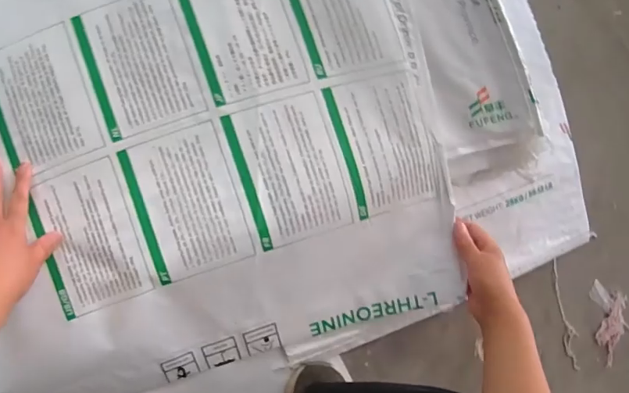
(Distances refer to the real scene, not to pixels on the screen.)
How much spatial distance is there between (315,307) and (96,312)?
267 millimetres

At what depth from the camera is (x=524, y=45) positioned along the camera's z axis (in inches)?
26.03

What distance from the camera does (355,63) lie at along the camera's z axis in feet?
1.851

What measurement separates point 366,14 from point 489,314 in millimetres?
373

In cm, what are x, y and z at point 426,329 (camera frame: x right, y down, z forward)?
(15.8, 17.6, 63.9)

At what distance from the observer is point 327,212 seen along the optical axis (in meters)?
0.563

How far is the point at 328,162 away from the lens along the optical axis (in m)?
0.562

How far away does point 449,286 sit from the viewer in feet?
1.963

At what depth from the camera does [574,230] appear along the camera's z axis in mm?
707

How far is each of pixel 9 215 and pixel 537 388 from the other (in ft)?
1.927

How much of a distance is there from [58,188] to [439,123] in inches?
18.19

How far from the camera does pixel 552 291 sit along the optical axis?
714 mm

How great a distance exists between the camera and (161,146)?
20.70 inches

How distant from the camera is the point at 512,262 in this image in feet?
2.263

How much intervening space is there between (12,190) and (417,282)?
499 mm

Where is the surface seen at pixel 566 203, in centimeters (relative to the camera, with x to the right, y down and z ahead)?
(40.4, -1.3, 69.8)

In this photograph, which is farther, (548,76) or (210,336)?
(548,76)

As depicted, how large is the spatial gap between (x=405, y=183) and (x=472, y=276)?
0.449ft

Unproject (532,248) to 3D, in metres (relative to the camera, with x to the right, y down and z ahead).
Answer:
(0.341, 0.060, 0.695)
